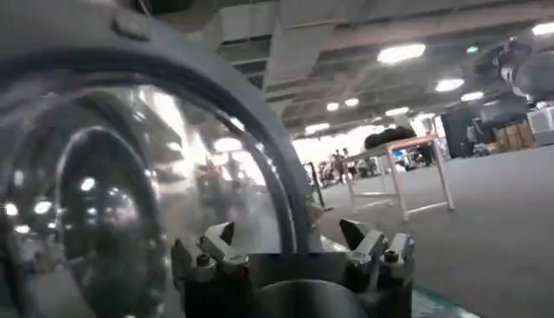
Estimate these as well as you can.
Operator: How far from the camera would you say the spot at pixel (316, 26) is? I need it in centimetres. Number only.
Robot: 540.4
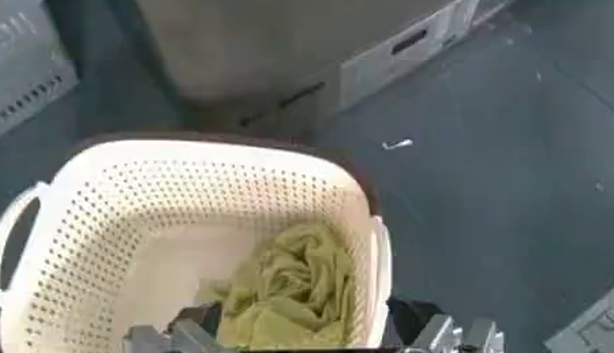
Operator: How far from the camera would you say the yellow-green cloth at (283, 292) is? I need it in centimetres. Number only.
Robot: 53.3
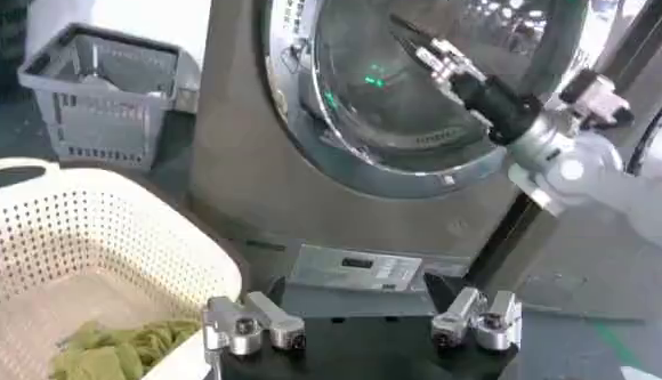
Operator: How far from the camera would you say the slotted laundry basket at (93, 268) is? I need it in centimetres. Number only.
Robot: 68.0
